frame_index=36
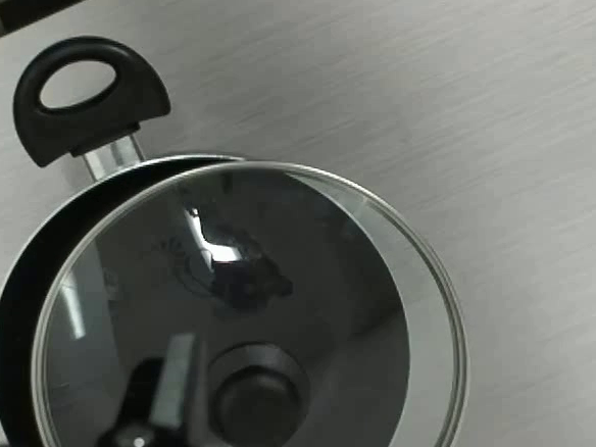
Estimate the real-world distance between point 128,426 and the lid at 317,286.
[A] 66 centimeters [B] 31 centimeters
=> B
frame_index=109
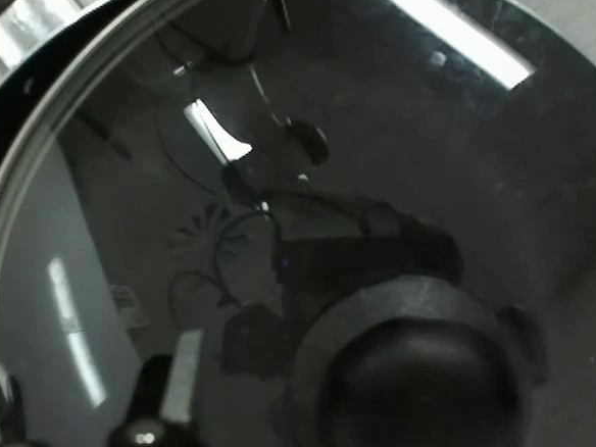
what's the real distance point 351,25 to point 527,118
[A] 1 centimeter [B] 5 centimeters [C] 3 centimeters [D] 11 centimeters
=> B
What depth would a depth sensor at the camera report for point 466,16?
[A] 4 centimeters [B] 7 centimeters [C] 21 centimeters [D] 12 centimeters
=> C
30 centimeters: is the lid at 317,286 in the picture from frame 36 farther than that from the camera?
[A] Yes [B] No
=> A
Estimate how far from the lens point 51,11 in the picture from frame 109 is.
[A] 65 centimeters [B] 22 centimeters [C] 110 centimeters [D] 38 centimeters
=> B
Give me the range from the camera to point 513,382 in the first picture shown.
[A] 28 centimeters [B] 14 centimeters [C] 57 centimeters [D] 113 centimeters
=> C
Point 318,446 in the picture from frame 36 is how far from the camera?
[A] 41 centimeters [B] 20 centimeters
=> A
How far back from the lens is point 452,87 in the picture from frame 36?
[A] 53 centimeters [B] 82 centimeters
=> A
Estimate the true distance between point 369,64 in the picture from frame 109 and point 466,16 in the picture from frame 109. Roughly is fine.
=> 3 centimeters
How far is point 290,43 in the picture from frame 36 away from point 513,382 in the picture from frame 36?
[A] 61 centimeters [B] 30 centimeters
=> B
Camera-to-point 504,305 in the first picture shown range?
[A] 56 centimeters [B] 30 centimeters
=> A
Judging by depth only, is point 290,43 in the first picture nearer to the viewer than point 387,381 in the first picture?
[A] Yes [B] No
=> B
